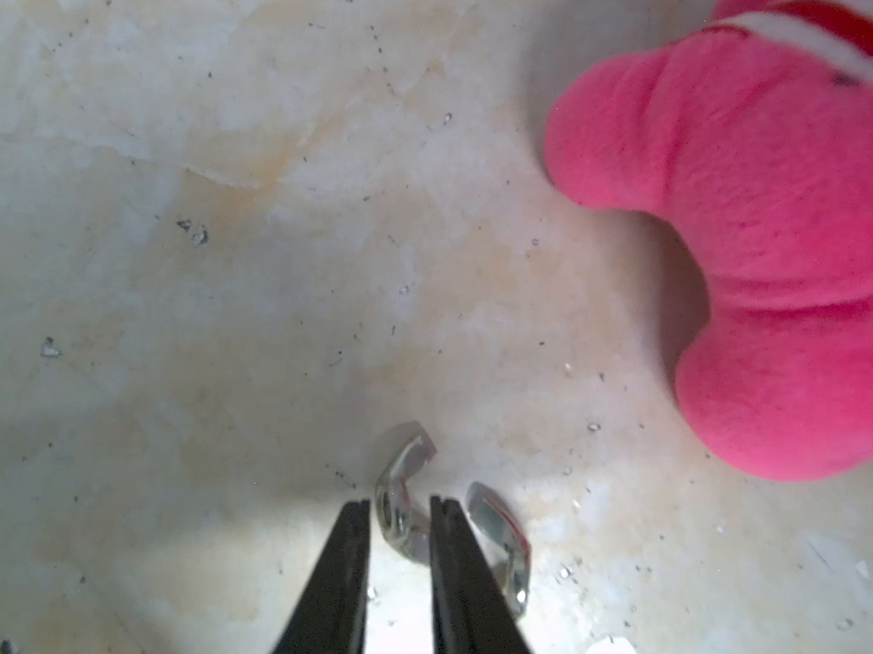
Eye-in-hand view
- side shift to align with the wing nut at pixel (401, 510): Left 0.003 metres
- the wing nut at pixel (401, 510) along-axis offset from the gripper tips: 0.020 metres
